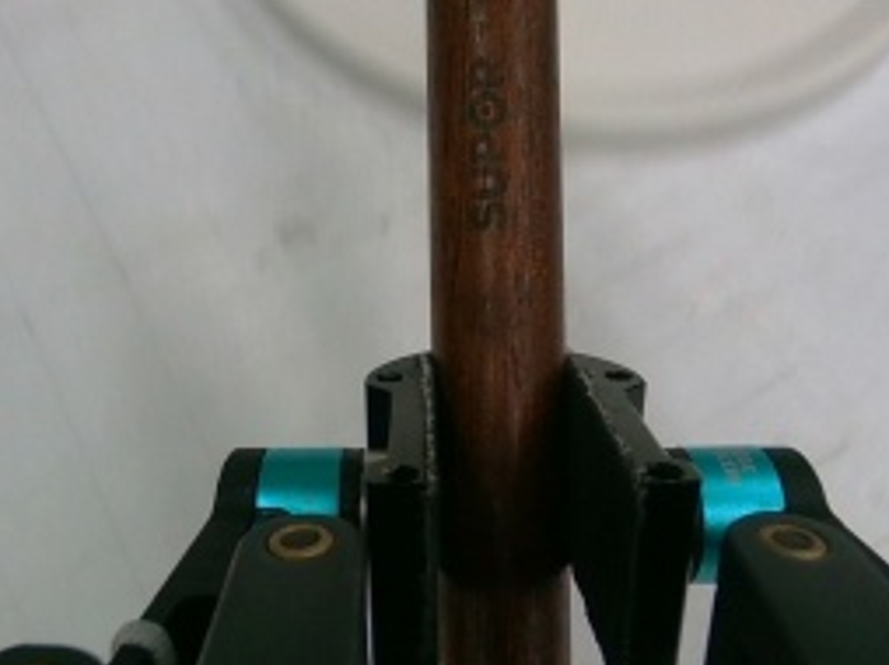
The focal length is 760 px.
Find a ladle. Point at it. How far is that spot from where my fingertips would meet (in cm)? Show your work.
Where the fingertips would meet: pixel (479, 449), depth ~ 11.2 cm
Ladle: pixel (502, 323), depth ~ 9.3 cm
Ahead = object depth - fingertip depth = 9.3 - 11.2 = -1.9 cm
Right of the fingertips ~ 0.1 cm
Down from the fingertips ~ -1.7 cm
Distance = sqrt(ahead**2 + right**2 + down**2) = sqrt((-1.9)**2 + 0.1**2 + (-1.7)**2) = 2.6 cm
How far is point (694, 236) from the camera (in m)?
0.170
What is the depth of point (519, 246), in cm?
9.2
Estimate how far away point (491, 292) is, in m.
0.093
